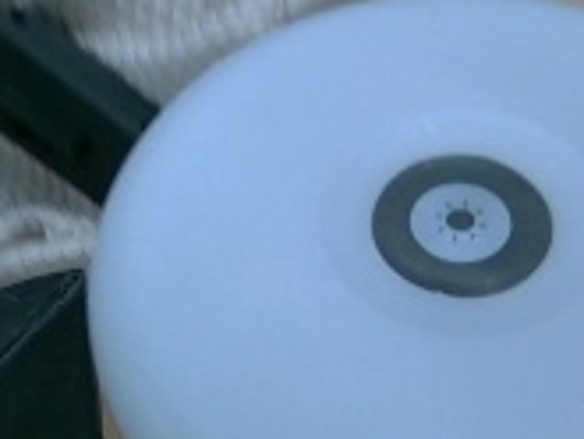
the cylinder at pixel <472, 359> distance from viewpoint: 2.4 inches.
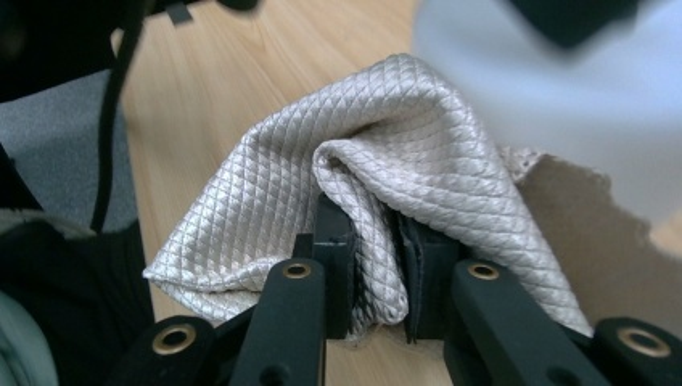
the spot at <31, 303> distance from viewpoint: 8.9 inches.
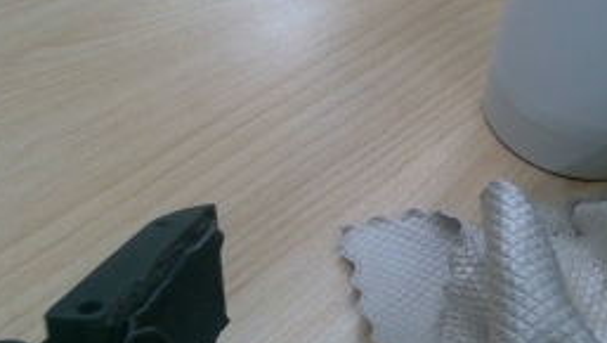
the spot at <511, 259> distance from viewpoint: 4.4 inches.
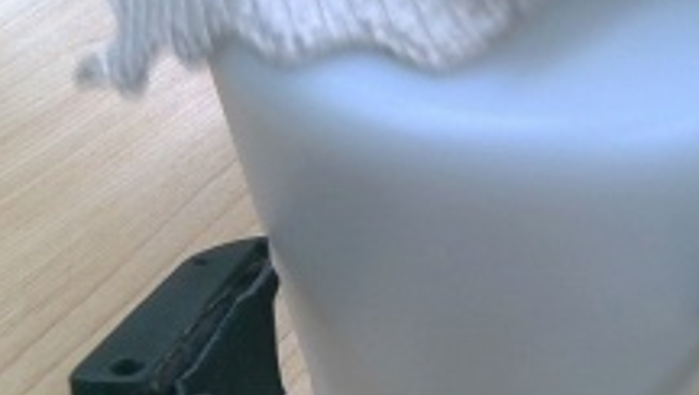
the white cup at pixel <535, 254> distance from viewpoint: 2.4 inches.
